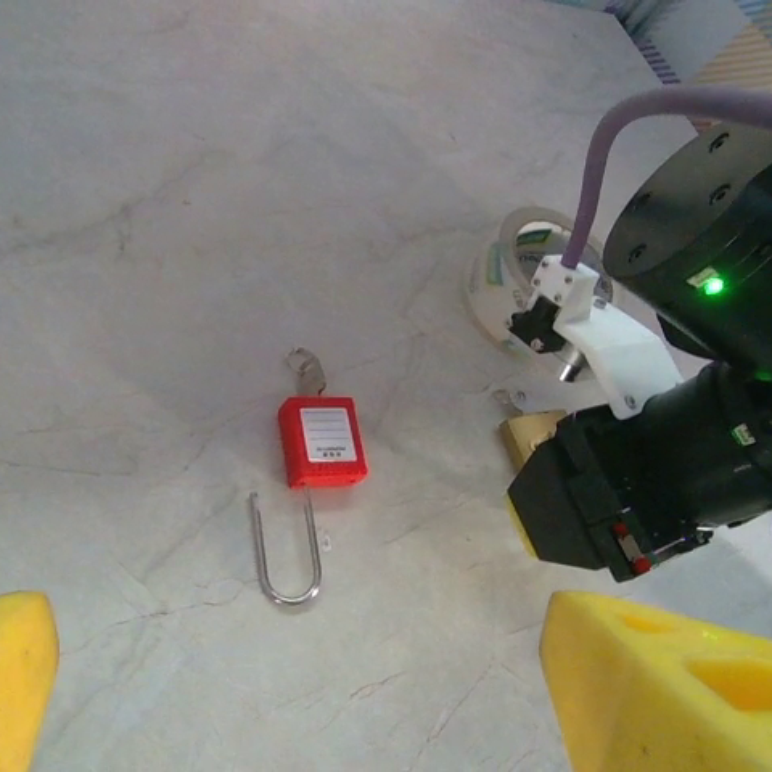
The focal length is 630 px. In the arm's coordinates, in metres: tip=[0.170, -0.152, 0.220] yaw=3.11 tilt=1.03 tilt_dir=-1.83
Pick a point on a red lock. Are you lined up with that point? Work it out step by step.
Red lock: at (322, 444)
Where the gripper would land if it went straight down: (122, 714)
Error right in the image ≈ 0.082 m
Error up in the image ≈ 0.125 m
Image right, in the arm's axes = (cos(yaw), sin(yaw)) = (cos(3.11), sin(3.11)) = (-1.000, 0.032)
Image up, in the arm's axes = (-sin(yaw), cos(yaw)) = (-0.032, -1.000)
Move = error right × image right + error up × image up = 0.082 × (-1.000, 0.032) + 0.125 × (-0.032, -1.000) = (-0.086, -0.122) m
Goal = tip + move = (0.170, -0.152) + (-0.086, -0.122) = (0.084, -0.274) m
Length of the move = √((-0.086)² + (-0.122)²) = 0.149 m
Lined up (within 0.02 m)? 0.149 ≥ 0.02, so no
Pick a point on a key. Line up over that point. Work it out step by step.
Key: at (304, 364)
Where the gripper would land if it went straight down: (122, 714)
Error right in the image ≈ 0.079 m
Error up in the image ≈ 0.184 m
Image right, in the arm's axes = (cos(yaw), sin(yaw)) = (cos(3.11), sin(3.11)) = (-1.000, 0.032)
Image up, in the arm's axes = (-sin(yaw), cos(yaw)) = (-0.032, -1.000)
Move = error right × image right + error up × image up = 0.079 × (-1.000, 0.032) + 0.184 × (-0.032, -1.000) = (-0.085, -0.181) m
Goal = tip + move = (0.170, -0.152) + (-0.085, -0.181) = (0.085, -0.333) m
Length of the move = √((-0.085)² + (-0.181)²) = 0.200 m
Lined up before moving (within 0.02 m)? 0.200 ≥ 0.02, so no
